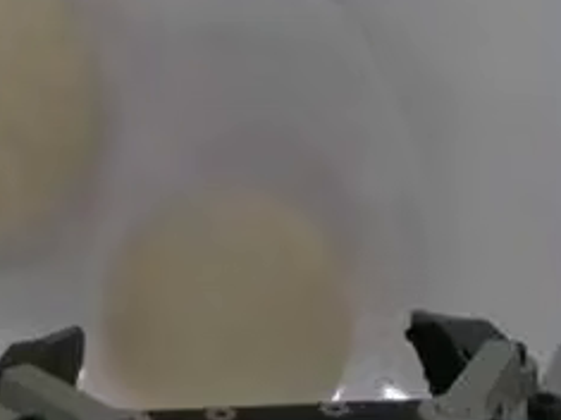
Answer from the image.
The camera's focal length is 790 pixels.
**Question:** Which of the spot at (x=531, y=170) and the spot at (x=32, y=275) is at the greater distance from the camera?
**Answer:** the spot at (x=531, y=170)

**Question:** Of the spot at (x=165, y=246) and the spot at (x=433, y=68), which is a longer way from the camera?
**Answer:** the spot at (x=433, y=68)

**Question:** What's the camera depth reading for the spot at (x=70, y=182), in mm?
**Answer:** roughly 247 mm

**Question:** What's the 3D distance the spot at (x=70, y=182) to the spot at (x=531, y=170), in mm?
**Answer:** roughly 180 mm

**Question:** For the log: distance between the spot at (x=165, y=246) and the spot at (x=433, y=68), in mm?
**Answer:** roughly 122 mm

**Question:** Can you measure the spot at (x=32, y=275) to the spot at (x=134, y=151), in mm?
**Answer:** roughly 51 mm

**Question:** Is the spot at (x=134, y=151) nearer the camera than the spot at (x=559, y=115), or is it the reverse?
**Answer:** the spot at (x=134, y=151)

